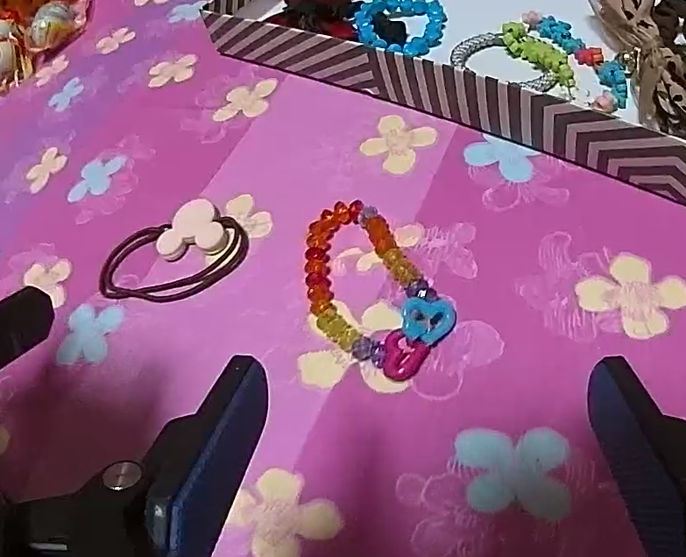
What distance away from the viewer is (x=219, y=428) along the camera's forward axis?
0.094 metres

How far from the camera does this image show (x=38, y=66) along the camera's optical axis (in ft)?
1.442

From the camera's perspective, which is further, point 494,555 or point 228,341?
point 228,341

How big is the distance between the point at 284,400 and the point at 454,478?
2.79 inches

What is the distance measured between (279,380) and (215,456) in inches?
4.75

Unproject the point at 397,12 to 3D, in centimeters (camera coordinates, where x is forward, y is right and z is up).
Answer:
(32.1, 3.2, 17.3)

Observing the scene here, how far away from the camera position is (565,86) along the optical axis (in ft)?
0.806

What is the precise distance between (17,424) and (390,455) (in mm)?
187

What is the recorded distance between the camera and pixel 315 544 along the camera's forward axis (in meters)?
0.173

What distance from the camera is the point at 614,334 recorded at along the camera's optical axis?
0.183 m

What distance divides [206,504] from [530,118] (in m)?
0.203

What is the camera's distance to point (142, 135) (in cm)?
32.2

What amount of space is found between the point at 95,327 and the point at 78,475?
0.074 metres

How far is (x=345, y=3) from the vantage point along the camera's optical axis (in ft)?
1.031

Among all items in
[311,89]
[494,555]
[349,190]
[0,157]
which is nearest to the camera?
[494,555]

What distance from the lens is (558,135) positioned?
21.6 cm

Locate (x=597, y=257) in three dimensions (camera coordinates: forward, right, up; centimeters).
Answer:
(20.1, 10.2, 0.7)

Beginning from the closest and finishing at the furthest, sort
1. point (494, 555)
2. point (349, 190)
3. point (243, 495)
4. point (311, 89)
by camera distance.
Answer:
point (494, 555)
point (243, 495)
point (349, 190)
point (311, 89)

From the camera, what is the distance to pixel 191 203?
26.6 cm

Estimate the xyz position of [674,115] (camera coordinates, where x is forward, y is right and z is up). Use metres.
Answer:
(0.206, 0.151, 0.073)

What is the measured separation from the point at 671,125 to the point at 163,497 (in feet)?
0.813

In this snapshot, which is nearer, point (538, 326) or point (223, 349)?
point (538, 326)
